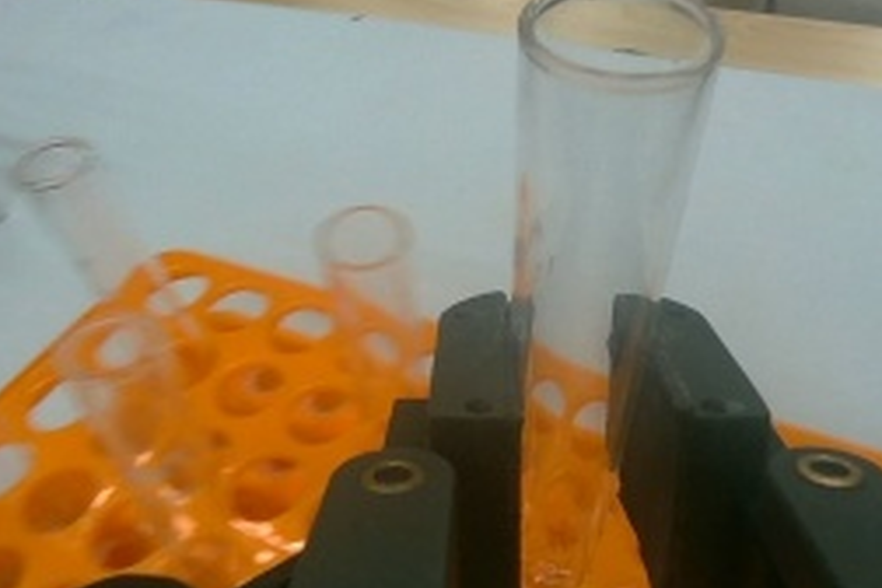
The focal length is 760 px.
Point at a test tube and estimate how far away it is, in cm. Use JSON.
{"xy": [365, 236], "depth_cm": 12.7}
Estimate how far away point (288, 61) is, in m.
0.409
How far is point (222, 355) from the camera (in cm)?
20.3
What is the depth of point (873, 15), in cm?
174.1
